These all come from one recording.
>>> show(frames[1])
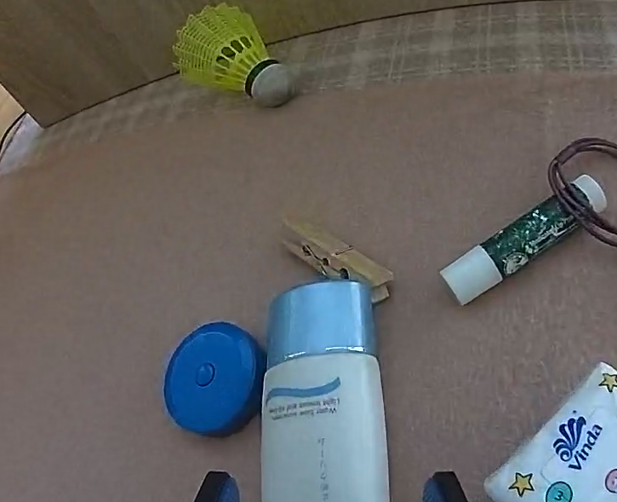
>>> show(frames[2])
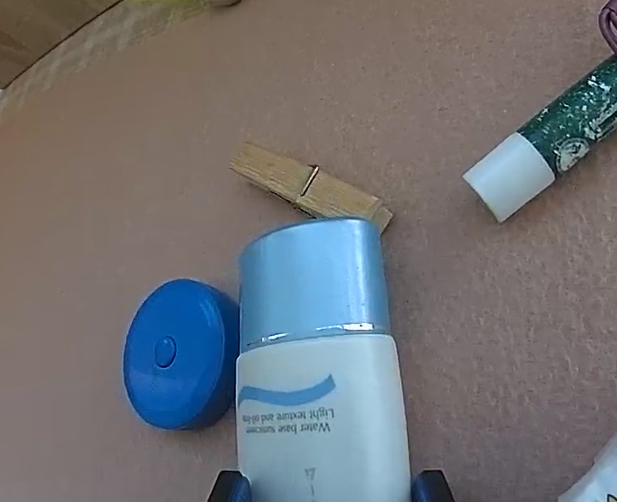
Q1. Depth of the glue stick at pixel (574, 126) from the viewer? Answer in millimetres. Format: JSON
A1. {"value_mm": 113}

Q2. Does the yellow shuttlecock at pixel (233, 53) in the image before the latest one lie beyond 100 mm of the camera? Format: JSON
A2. {"value": true}

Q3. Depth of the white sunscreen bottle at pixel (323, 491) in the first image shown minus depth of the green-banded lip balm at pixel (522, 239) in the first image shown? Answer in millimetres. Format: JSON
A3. {"value_mm": -25}

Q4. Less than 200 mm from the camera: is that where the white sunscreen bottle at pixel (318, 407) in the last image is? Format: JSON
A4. {"value": true}

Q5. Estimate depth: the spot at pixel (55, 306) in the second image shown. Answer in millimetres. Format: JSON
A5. {"value_mm": 241}

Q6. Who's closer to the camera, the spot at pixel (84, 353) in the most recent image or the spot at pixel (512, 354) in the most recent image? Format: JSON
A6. {"value": "spot at pixel (512, 354) in the most recent image"}

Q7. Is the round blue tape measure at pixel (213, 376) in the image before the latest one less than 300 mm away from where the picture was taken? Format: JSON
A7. {"value": true}

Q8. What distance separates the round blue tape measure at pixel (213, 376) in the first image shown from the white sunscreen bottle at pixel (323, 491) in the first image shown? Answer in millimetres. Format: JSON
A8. {"value_mm": 79}

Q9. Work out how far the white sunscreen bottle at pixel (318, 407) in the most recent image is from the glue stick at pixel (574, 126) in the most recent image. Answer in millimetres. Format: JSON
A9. {"value_mm": 90}

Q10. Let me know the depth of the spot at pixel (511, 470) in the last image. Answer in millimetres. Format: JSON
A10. {"value_mm": 109}

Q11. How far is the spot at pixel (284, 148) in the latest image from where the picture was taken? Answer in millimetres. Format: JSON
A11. {"value_mm": 181}

